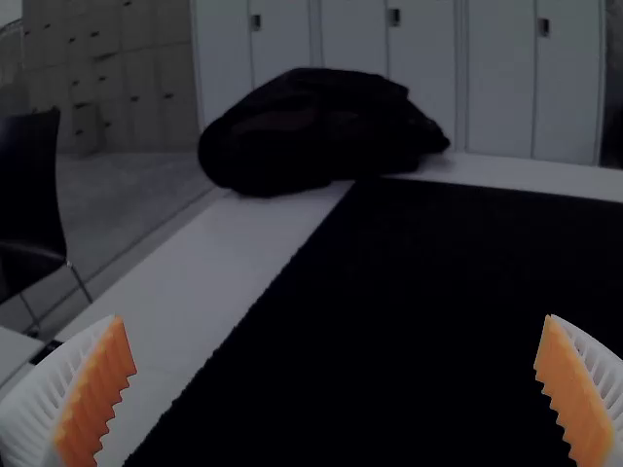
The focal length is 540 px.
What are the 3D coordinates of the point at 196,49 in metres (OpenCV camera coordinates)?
(-1.007, -1.361, 3.424)

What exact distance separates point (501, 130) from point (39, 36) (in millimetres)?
3797

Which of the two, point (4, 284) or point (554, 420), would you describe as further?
point (4, 284)

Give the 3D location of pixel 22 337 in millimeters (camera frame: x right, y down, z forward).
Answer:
(-359, 107, 497)

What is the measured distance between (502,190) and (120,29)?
357.6 cm

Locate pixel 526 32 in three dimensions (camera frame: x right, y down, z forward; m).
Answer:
(1.134, -1.281, 2.850)

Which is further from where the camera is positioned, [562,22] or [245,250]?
[562,22]

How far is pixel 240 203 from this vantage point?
2.791 feet

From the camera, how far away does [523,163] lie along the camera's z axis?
3.289ft

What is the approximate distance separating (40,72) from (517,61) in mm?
3788

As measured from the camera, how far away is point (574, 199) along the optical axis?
80.3 centimetres

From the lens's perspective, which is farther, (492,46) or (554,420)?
(492,46)

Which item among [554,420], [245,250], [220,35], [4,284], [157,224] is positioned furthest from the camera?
[220,35]

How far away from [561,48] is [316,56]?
1572mm

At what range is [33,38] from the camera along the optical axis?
360.1 centimetres

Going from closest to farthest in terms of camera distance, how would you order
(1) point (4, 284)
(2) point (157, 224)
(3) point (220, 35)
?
1. (1) point (4, 284)
2. (2) point (157, 224)
3. (3) point (220, 35)

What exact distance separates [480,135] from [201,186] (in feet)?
5.814

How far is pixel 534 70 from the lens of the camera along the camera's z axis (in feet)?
9.672

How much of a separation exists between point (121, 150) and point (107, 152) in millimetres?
183

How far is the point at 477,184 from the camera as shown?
89.8 centimetres

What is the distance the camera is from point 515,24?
2.844 meters

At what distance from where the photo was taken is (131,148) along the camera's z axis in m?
3.872

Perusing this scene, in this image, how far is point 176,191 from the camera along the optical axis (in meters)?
3.146
